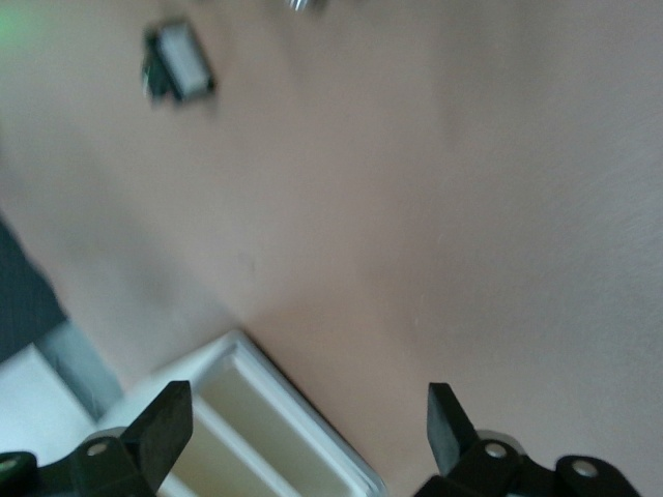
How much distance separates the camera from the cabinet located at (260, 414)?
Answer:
465 millimeters
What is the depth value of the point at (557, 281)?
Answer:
258 millimeters
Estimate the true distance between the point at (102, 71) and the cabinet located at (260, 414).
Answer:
383 millimeters
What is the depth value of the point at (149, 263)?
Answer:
479 millimeters
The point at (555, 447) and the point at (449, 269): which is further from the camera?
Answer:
The point at (555, 447)
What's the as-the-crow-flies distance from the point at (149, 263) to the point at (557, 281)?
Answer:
427 millimeters
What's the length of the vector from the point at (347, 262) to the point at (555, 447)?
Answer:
236 millimeters
